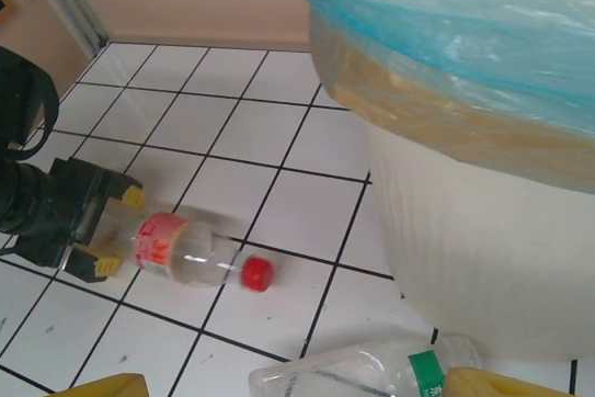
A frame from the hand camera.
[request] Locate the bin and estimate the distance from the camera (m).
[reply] <504, 252>, 0.198 m
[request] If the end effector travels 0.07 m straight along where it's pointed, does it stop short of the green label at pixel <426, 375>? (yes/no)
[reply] yes
